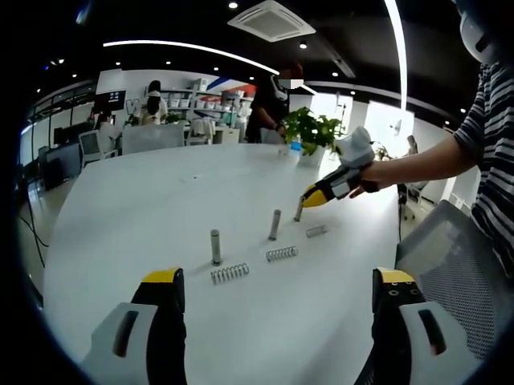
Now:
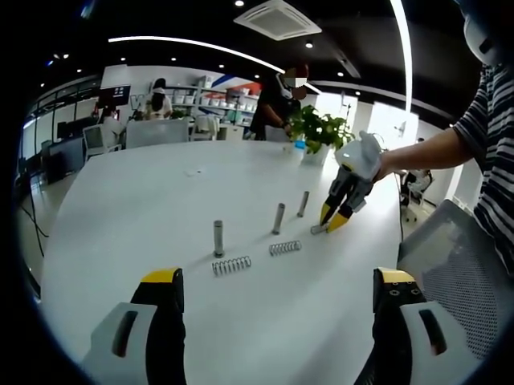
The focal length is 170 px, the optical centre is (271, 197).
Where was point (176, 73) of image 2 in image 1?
[171, 76]
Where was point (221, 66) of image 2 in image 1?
[215, 68]
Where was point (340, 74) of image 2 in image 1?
[335, 74]
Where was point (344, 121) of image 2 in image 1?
[340, 122]
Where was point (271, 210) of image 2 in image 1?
[268, 216]
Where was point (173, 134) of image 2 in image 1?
[169, 138]
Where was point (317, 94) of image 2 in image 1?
[312, 94]
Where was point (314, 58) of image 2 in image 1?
[308, 59]
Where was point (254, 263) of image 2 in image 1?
[252, 270]
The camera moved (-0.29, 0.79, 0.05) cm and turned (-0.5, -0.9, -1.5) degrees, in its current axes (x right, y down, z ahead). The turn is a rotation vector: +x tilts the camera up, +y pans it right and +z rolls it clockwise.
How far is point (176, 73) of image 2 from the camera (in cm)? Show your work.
In image 1: (171, 76)
Lens distortion: too large to triangulate
Estimated depth ≈ 317.8 cm
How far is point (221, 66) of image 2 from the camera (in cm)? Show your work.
In image 1: (215, 68)
Lens distortion: too large to triangulate
Estimated depth ≈ 364.2 cm
